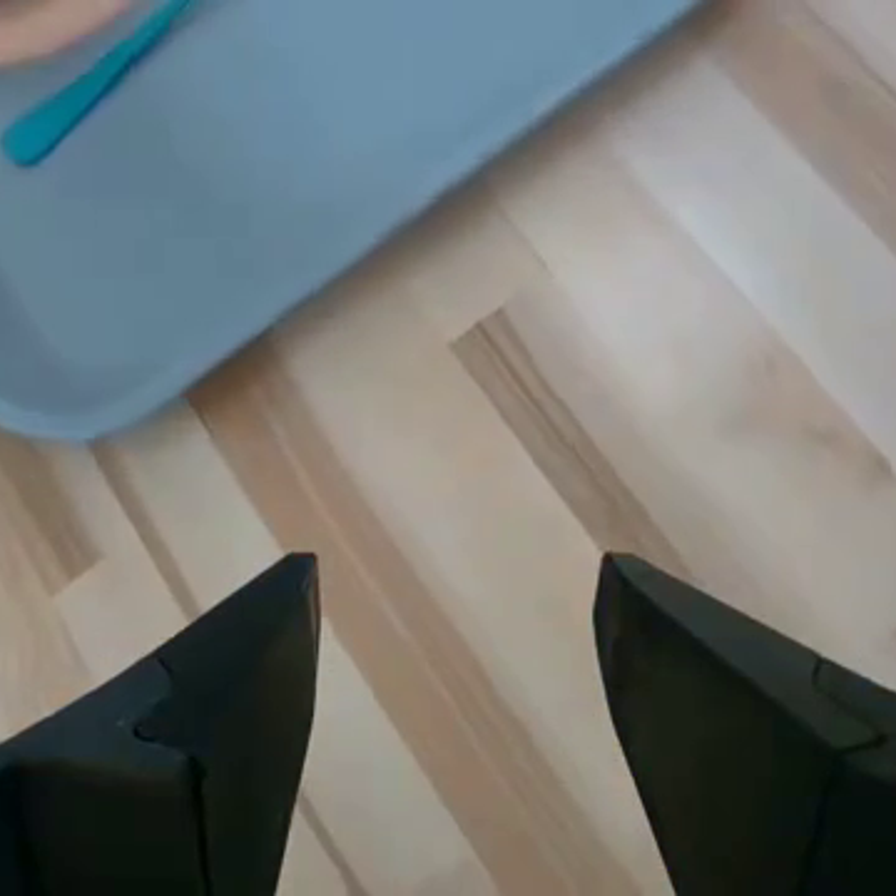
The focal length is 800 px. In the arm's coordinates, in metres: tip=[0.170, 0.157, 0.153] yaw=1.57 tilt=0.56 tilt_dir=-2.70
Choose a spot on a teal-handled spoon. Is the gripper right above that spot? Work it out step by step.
Teal-handled spoon: at (95, 85)
Spot straight below the gripper: (550, 576)
Offset right in the picture ≈ -0.182 m
Offset up in the picture ≈ 0.204 m
Picture right, in the arm's axes = (cos(yaw), sin(yaw)) = (cos(1.57), sin(1.57)) = (0.001, 1.000)
Picture up, in the arm's axes = (-sin(yaw), cos(yaw)) = (-1.000, 0.001)
Move = offset right · picture right + offset up · picture up = -0.182 · (0.001, 1.000) + 0.204 · (-1.000, 0.001) = (-0.204, -0.182) m
Goal = tip + move = (0.170, 0.157) + (-0.204, -0.182) = (-0.034, -0.025) m
Length of the move = √((-0.204)² + (-0.182)²) = 0.273 m
Lined up (within 0.02 m)? 0.273 ≥ 0.02, so no
